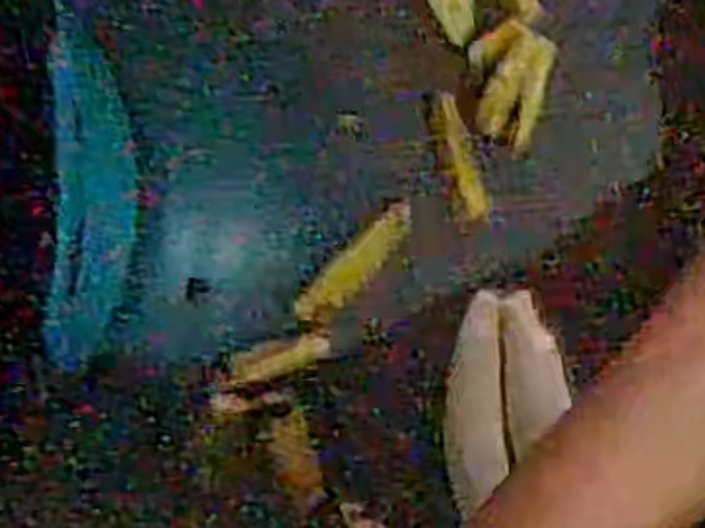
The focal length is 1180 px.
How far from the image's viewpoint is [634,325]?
1.400ft

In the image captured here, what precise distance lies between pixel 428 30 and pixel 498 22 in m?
0.028

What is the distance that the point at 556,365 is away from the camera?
44.4 centimetres

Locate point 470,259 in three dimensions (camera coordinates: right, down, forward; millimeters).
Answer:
(47, -2, 463)

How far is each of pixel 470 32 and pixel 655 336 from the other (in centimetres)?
14.2

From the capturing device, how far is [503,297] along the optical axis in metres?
0.458

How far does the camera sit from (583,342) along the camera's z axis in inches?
17.21

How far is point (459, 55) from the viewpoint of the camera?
18.21 inches

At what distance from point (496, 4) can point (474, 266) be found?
0.104 meters

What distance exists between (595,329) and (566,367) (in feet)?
0.061

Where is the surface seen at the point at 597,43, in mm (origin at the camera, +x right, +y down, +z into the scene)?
(95, -86, 447)

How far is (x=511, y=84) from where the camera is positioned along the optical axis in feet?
1.505

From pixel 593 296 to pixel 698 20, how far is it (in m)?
0.112

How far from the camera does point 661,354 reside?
40.9cm

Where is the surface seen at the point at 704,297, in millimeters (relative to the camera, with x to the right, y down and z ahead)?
(126, 13, 410)

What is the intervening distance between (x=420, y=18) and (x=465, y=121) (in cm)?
4.5

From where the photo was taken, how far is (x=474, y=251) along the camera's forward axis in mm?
463

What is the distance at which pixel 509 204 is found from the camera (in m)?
0.461
